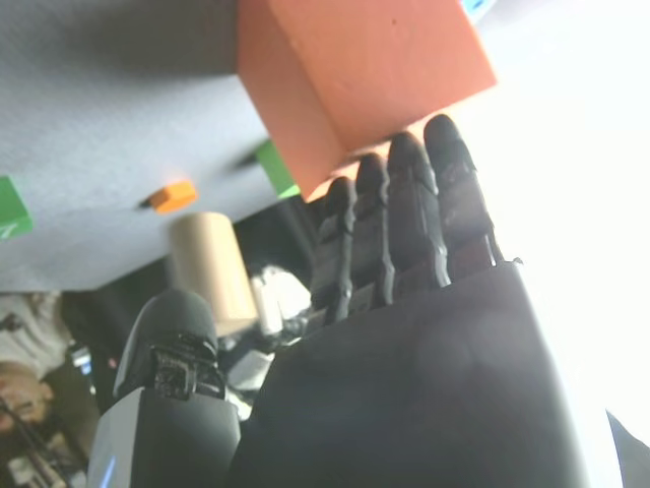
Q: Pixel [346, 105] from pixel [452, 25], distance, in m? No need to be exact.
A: Roughly 0.08 metres in a straight line.
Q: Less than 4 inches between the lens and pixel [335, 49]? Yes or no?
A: no
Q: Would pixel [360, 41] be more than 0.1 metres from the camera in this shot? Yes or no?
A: yes
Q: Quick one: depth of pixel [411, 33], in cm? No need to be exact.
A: Estimated at 17 centimetres.
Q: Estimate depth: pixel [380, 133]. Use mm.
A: It's roughly 155 millimetres from the lens.
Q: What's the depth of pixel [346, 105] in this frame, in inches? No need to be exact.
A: It's 6 inches away.
